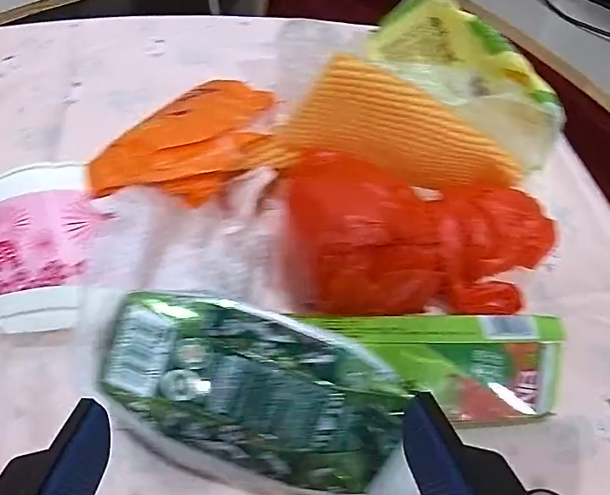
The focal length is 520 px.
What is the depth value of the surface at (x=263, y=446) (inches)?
about 7.4 in
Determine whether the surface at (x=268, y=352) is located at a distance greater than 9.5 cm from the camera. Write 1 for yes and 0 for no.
1
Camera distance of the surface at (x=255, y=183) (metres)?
about 0.279 m
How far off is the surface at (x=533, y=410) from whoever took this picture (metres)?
about 0.244 m
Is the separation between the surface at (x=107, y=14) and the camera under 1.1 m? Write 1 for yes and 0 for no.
1
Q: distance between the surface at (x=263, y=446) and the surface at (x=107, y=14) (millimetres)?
about 592 mm
